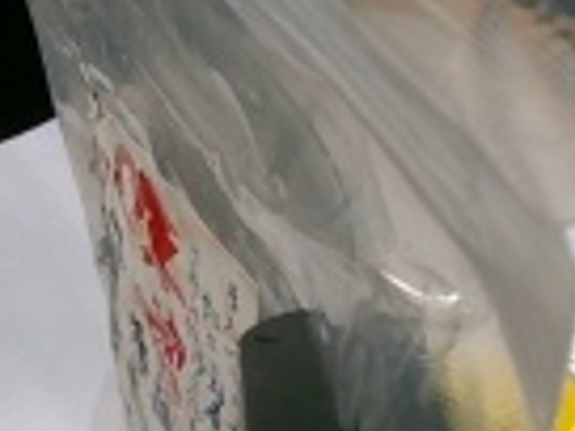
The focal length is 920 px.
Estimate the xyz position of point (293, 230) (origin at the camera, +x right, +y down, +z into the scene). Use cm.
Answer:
(0.1, 0.2, 9.9)

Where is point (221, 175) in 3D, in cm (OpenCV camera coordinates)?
(-0.8, -0.5, 11.5)

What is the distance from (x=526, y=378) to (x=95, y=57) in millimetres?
95

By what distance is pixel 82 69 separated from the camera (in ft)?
0.52

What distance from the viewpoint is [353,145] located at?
86mm

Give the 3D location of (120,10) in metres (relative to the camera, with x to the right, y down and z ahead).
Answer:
(-0.022, -0.027, 0.124)

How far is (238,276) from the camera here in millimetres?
126

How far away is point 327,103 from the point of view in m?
0.09

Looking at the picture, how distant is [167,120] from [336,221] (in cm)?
4.3

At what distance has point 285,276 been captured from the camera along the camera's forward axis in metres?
0.11

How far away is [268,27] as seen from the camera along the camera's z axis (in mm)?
90

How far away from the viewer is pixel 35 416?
427 mm

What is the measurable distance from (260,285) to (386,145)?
0.04 metres

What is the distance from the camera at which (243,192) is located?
0.11 metres

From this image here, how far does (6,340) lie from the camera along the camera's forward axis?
1.522ft
